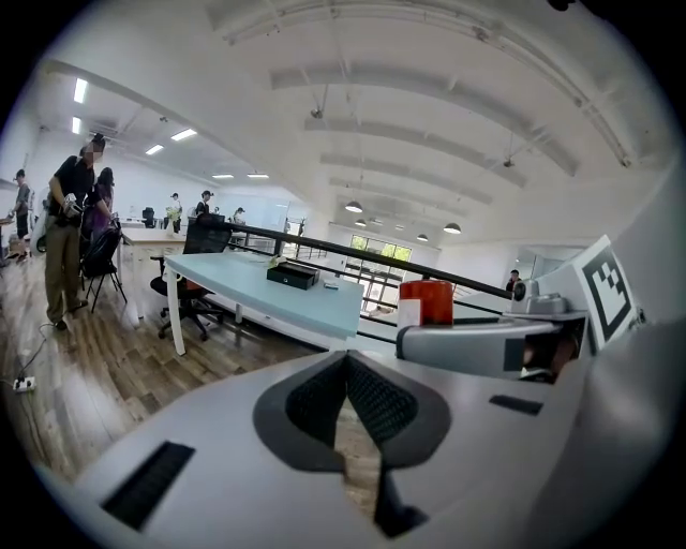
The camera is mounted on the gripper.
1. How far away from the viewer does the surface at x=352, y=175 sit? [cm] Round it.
497 cm.
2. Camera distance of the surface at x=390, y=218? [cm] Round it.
I'd estimate 668 cm.
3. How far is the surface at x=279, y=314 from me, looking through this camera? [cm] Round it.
Around 58 cm.
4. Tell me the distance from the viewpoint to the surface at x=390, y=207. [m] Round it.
Close to 6.24 m.
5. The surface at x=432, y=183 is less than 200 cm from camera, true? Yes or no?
no
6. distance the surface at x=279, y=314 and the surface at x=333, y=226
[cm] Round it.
I get 703 cm.
